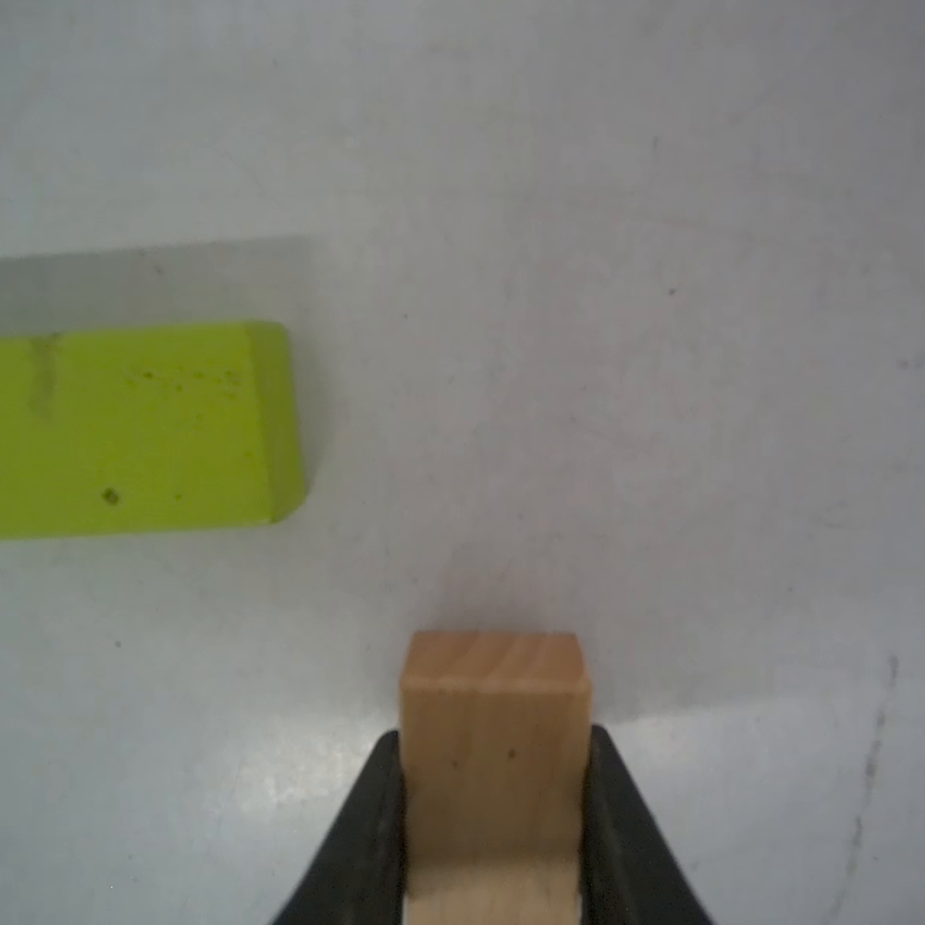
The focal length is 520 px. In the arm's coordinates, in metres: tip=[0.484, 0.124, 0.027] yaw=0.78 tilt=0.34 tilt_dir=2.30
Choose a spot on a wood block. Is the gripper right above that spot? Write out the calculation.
Wood block: pixel (495, 768)
Going straight down, the gripper lands at: (496, 757)
Error right in the image: about -0.001 m
Error up in the image: about 0.008 m (measured in the arm's xy plane; from this camera angle, the point appears below the landing spot)
Image right, in the arm's axes = (cos(yaw), sin(yaw)) = (cos(0.78), sin(0.78)) = (0.711, 0.703)
Image up, in the arm's axes = (-sin(yaw), cos(yaw)) = (-0.703, 0.711)
Move = error right * image right + error up * image up = -0.001 * (0.711, 0.703) + 0.008 * (-0.703, 0.711) = (-0.006, 0.005) m
Goal = tip + move = (0.484, 0.124) + (-0.006, 0.005) = (0.478, 0.129) m
Length of the move = sqrt((-0.006)^2 + 0.005^2) = 0.008 m
Lined up (within 0.02 m)? 0.008 < 0.02, so yes
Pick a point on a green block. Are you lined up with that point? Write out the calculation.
Green block: pixel (76, 431)
Going straight down, the gripper lands at: (496, 757)
Error right in the image: about -0.064 m
Error up in the image: about 0.056 m
Image right, in the arm's axes = (cos(yaw), sin(yaw)) = (cos(0.78), sin(0.78)) = (0.711, 0.703)
Image up, in the arm's axes = (-sin(yaw), cos(yaw)) = (-0.703, 0.711)
Move = error right * image right + error up * image up = -0.064 * (0.711, 0.703) + 0.056 * (-0.703, 0.711) = (-0.085, -0.005) m
Goal = tip + move = (0.484, 0.124) + (-0.085, -0.005) = (0.399, 0.119) m
Length of the move = sqrt((-0.085)^2 + (-0.005)^2) = 0.085 m
Lined up (within 0.02 m)? 0.085 >= 0.02, so no
